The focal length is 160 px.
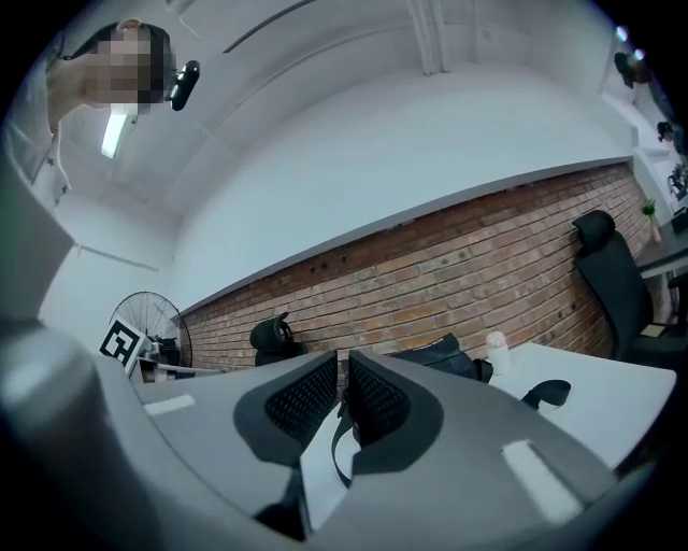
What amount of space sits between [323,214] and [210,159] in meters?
1.95

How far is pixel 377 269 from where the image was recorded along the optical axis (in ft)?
2.47

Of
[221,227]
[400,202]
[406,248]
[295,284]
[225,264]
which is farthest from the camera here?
[221,227]

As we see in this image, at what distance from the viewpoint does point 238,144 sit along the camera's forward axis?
4.508ft

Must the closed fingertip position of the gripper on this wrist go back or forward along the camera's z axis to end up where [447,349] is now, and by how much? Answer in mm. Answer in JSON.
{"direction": "forward", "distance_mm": 224}

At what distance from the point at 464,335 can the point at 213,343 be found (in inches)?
72.44

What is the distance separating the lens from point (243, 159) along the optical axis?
1.43 meters

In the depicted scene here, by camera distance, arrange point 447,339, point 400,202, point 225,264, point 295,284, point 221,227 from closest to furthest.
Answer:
point 447,339
point 400,202
point 295,284
point 225,264
point 221,227

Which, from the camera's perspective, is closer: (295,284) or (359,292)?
(359,292)

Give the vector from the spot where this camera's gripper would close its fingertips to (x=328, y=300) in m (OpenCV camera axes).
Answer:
(-0.069, 0.095, 0.710)

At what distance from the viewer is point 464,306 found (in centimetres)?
56.7

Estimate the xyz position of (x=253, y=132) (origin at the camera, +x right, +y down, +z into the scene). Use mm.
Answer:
(-990, -1527, 1314)

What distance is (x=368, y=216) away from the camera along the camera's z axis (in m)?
0.68

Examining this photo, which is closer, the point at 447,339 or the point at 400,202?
the point at 447,339

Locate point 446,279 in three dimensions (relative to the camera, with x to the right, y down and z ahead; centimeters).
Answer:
(43.9, 3.2, 62.1)

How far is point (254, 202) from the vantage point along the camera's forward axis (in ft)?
3.52

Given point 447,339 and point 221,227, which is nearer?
point 447,339

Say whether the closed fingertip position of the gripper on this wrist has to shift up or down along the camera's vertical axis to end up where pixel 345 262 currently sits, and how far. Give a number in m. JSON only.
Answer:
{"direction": "up", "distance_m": 0.103}

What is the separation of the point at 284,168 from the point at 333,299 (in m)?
1.00

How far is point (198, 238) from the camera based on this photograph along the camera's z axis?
1429 mm

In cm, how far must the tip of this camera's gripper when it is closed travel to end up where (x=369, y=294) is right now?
64.9

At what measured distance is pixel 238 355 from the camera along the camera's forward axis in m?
1.01

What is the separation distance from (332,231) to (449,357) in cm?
64.2

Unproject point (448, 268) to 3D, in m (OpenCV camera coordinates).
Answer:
(0.454, -0.014, 0.626)

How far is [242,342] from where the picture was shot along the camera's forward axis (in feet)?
3.32

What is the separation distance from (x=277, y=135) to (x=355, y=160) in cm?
114.3

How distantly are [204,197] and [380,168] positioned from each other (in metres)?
2.35
